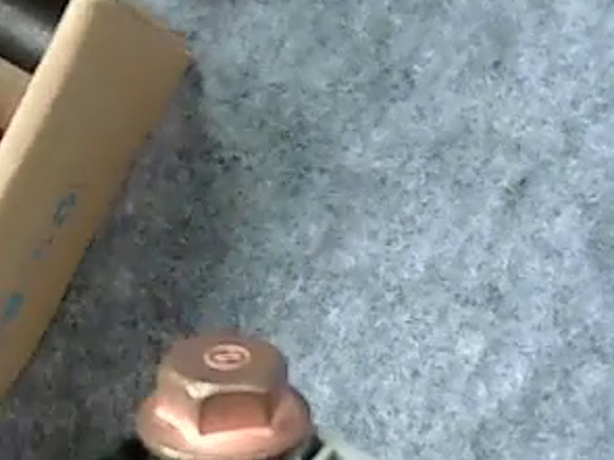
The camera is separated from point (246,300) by 20 centimetres.
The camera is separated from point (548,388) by 19 centimetres.
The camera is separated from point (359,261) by 19 centimetres.
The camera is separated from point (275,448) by 11 centimetres.
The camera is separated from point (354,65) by 19 centimetres.
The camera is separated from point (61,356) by 21 centimetres.
